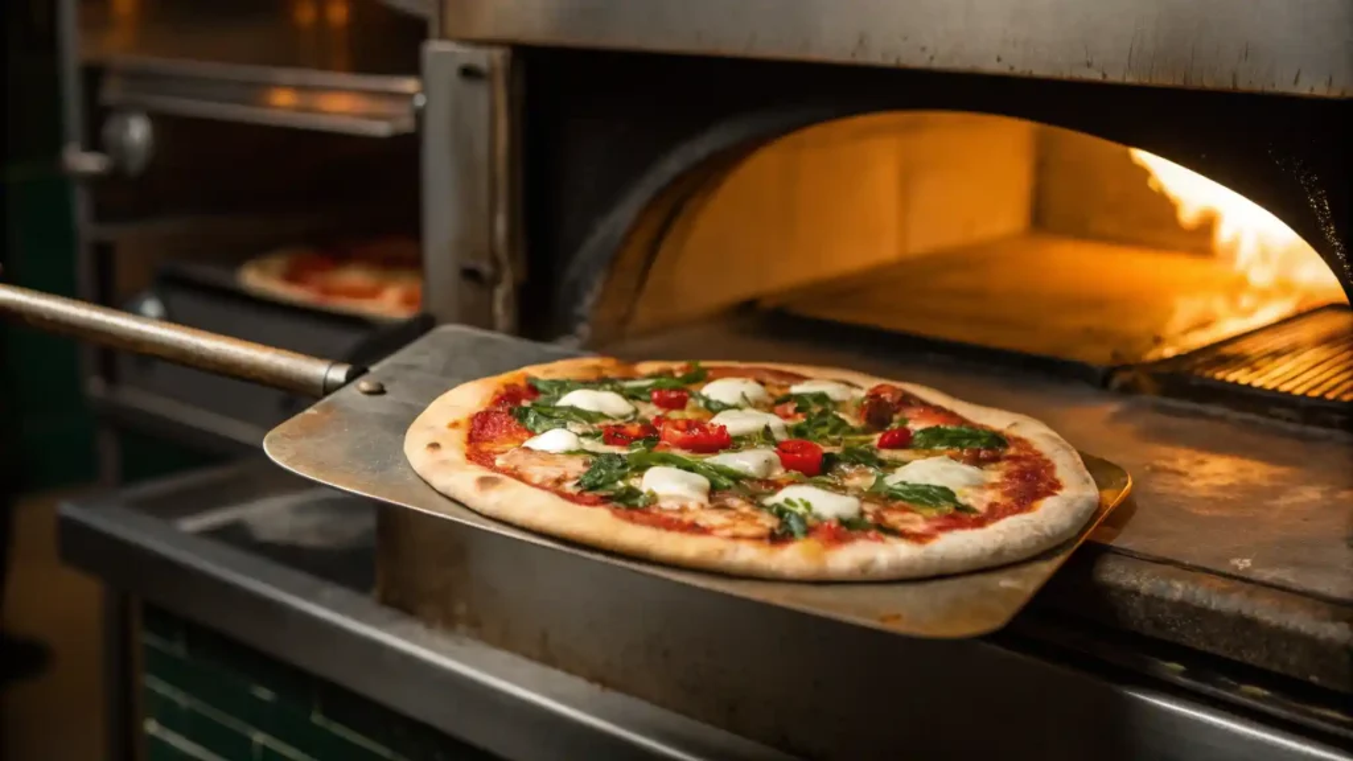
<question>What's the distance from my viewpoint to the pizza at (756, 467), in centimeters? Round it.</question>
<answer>About 99 cm</answer>
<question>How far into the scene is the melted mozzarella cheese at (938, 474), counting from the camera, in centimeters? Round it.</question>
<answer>About 99 cm</answer>
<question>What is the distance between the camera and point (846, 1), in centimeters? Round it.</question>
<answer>About 106 cm</answer>
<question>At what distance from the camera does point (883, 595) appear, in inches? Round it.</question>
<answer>About 35 in</answer>
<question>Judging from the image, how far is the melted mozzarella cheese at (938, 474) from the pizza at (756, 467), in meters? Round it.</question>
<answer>About 0.08 m</answer>
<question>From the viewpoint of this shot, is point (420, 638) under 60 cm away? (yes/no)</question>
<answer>No</answer>
